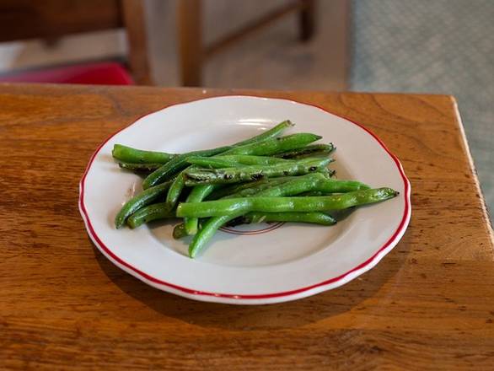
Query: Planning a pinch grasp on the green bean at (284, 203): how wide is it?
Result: 7 mm
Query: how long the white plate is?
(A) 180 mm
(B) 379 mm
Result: (A) 180 mm
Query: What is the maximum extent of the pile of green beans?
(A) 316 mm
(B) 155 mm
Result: (B) 155 mm
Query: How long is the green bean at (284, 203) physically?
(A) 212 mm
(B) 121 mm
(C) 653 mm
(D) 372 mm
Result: (B) 121 mm
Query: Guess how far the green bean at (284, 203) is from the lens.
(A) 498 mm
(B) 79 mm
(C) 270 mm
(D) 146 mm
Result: (A) 498 mm
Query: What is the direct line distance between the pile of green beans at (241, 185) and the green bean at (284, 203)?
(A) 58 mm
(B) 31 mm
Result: (B) 31 mm
